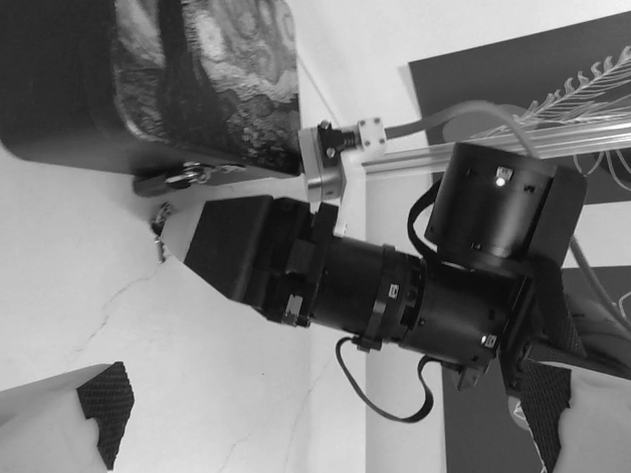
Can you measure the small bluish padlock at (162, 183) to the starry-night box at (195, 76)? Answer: roughly 0.073 meters
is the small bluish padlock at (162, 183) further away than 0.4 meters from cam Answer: nope
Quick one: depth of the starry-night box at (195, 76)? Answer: roughly 0.185 meters
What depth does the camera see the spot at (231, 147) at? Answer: roughly 0.211 meters
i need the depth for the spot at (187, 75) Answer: roughly 0.180 meters
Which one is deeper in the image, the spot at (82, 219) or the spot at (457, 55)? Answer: the spot at (457, 55)
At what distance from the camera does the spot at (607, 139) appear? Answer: roughly 0.689 meters
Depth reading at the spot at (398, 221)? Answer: roughly 0.807 meters
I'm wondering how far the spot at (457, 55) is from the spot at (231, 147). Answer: roughly 0.462 meters
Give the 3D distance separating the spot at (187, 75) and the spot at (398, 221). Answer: roughly 0.668 meters
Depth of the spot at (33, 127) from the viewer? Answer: roughly 0.163 meters
